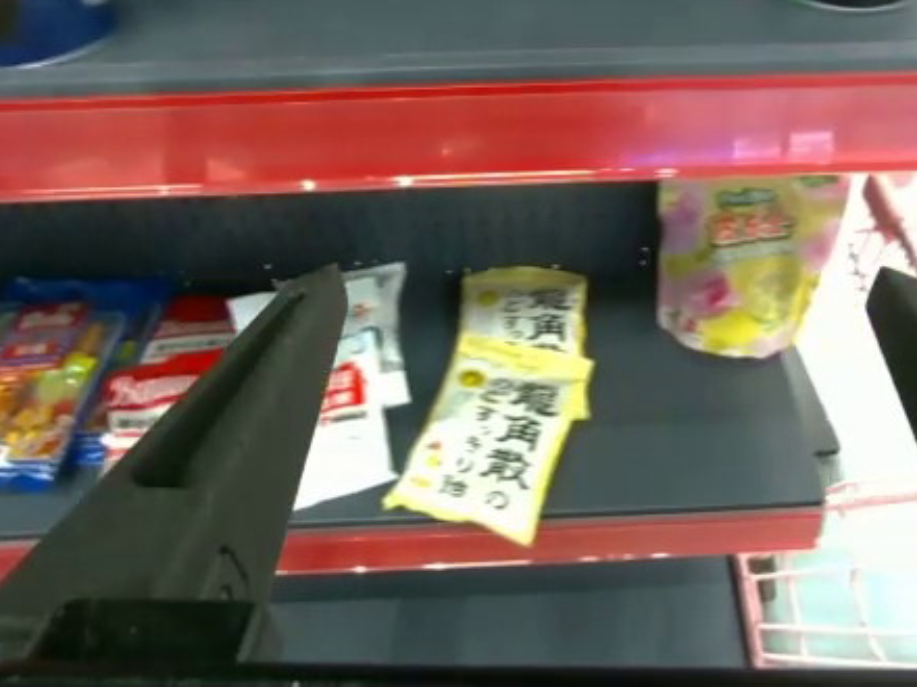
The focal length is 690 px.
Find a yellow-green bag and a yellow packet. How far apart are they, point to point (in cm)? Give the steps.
Yellow-green bag: pixel (747, 261), depth ≈ 63.8 cm
Yellow packet: pixel (515, 406), depth ≈ 63.0 cm
Difference across the image ≈ 25.3 cm
Depth difference = 63.8 − 63.0 = 0.8 cm
Total distance = √(difference across the image² + depth difference²) = √(25.3² + 0.8²) = 25.3 cm
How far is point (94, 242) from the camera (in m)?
0.72
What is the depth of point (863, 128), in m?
0.28
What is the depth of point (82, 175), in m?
0.28
